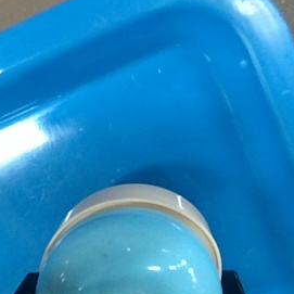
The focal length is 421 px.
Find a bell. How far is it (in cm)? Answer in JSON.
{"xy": [131, 293], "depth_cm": 11.6}
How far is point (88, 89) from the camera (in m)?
0.162
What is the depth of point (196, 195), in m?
0.165
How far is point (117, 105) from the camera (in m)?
0.163
